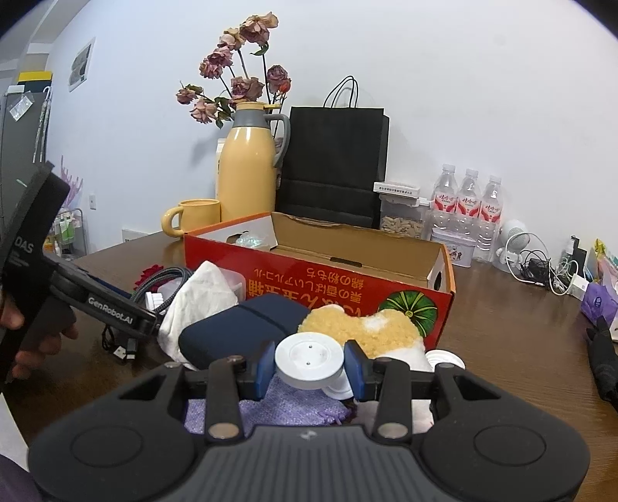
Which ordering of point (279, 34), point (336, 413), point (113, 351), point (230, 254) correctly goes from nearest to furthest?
point (336, 413) → point (113, 351) → point (230, 254) → point (279, 34)

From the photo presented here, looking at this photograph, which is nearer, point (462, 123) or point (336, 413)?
point (336, 413)

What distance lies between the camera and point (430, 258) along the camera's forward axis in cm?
44.9

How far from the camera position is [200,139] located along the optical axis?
35.49 inches

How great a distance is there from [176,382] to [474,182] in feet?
2.451

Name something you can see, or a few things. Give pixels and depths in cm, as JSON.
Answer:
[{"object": "light white disc", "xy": [309, 361], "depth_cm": 13.5}]

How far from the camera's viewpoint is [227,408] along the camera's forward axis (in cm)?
6.5

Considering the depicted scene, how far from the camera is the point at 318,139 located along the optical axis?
0.650 m

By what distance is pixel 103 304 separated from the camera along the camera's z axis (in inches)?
6.76

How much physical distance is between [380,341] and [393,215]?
0.480 meters

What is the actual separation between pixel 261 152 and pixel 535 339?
62.3cm

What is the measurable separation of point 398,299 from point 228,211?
47.6cm

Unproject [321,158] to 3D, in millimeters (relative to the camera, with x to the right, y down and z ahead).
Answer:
(32, -295, 659)

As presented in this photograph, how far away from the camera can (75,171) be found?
4.448ft

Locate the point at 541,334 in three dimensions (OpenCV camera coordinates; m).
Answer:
(0.344, 0.082, 0.316)

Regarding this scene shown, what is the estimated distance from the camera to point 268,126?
0.597 metres

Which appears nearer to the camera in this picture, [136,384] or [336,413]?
[136,384]

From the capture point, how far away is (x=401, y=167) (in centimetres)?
68.9
